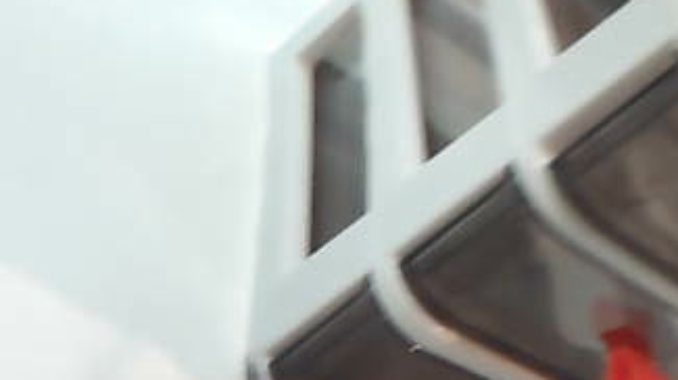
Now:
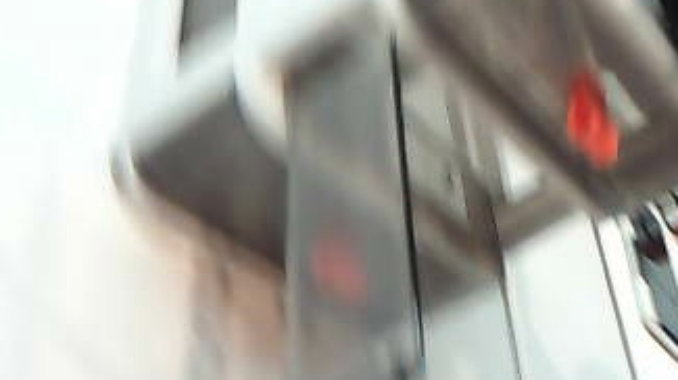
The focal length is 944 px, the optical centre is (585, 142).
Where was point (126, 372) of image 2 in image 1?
out of view
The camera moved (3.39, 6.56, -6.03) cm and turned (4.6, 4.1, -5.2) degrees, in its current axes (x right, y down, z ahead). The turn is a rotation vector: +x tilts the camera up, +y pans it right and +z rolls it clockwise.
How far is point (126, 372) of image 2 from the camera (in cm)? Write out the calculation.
Same point in image 1: out of view, so can't triangulate
Estimated depth ≈ 26.3 cm
